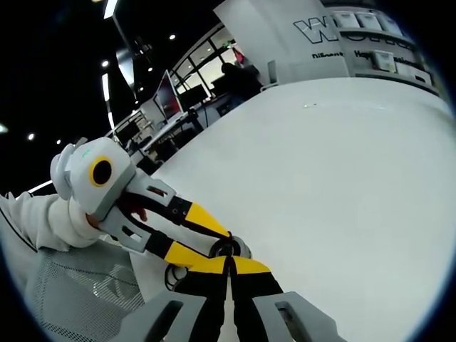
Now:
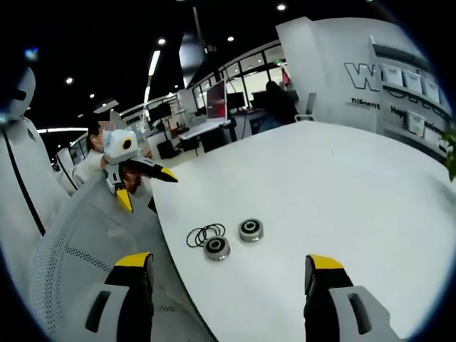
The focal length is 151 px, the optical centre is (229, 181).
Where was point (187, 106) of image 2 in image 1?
[153, 117]
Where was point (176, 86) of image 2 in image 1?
[136, 102]
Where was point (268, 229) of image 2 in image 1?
[260, 243]
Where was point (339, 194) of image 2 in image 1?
[348, 152]
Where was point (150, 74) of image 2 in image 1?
[107, 99]
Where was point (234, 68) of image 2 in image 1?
[186, 64]
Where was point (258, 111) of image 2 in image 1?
[221, 97]
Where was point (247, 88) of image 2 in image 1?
[205, 79]
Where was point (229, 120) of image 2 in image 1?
[185, 112]
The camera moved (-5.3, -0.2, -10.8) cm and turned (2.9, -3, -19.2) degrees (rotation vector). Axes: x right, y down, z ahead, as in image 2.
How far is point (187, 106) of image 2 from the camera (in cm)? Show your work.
Same point in image 1: (153, 117)
Lens distortion: too large to triangulate
Depth ≈ 437.9 cm
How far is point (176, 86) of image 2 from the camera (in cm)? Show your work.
Same point in image 1: (136, 102)
Lens distortion: too large to triangulate
Depth ≈ 401.3 cm
